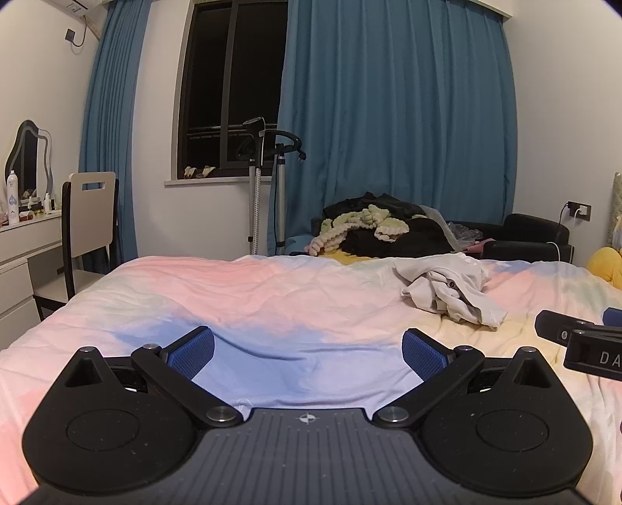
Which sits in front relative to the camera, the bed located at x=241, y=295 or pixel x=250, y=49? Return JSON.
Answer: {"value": "bed located at x=241, y=295"}
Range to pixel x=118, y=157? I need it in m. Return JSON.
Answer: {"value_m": 1.514}
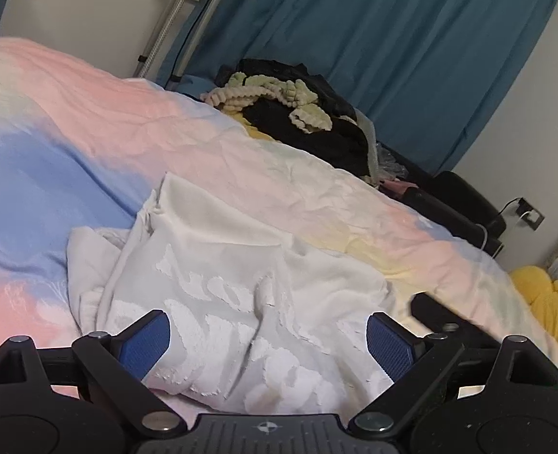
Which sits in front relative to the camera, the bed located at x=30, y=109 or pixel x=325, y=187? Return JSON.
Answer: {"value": "bed located at x=30, y=109"}
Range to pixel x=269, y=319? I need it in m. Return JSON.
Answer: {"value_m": 0.240}
